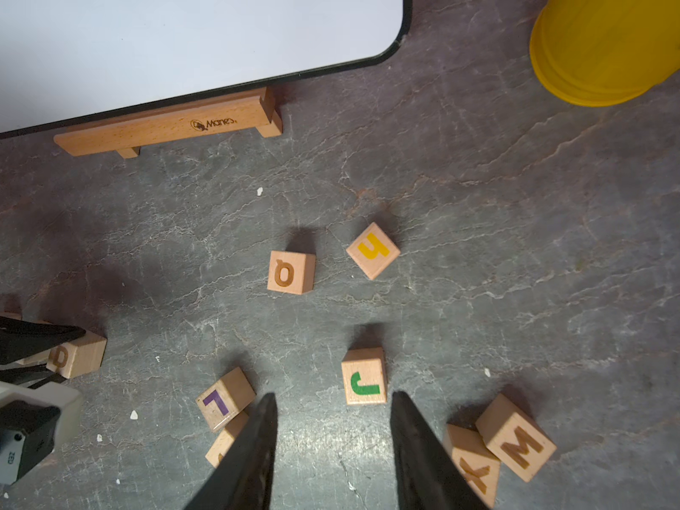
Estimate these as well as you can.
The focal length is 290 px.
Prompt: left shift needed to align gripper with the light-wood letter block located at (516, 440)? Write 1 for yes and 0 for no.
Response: 0

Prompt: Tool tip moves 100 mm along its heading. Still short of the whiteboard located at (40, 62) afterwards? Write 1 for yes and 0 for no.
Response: 1

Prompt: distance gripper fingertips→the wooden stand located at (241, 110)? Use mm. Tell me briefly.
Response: roughly 194 mm

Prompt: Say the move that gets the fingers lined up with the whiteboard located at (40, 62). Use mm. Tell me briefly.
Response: You'd go 212 mm left and 108 mm up.

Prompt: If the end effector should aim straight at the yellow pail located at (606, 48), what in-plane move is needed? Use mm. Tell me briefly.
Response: That's 158 mm right and 111 mm up.

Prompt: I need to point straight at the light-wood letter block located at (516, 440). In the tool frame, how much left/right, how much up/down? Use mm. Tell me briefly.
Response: It's 119 mm right and 98 mm down.

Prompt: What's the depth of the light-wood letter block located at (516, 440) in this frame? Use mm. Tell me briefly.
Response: It's roughly 185 mm from the lens.

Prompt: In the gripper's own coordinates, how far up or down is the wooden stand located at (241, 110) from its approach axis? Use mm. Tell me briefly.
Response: Shift 79 mm up.

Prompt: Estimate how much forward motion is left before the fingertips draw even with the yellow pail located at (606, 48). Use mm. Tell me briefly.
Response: That'd be 135 mm.

